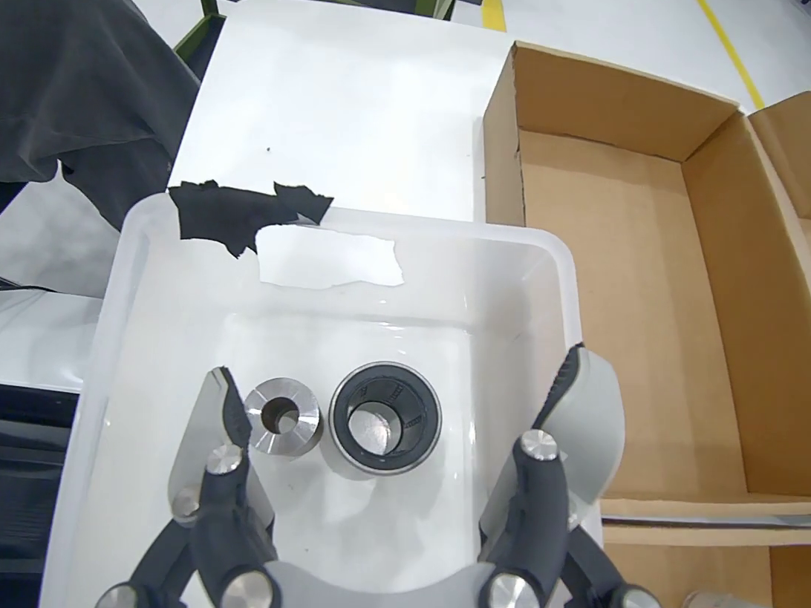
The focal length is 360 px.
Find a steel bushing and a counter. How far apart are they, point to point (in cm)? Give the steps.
Steel bushing: pixel (281, 424), depth ≈ 18.5 cm
Counter: pixel (347, 90), depth ≈ 30.9 cm
Difference across the image ≈ 27.3 cm
Depth difference = 30.9 - 18.5 = 12.4 cm
Distance = sqrt(difference across the image^2 + depth difference^2) = sqrt(27.3^2 + 12.4^2) = 30.0 cm
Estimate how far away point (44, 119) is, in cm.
29.7
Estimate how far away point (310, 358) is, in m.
0.24
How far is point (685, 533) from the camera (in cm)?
16.4
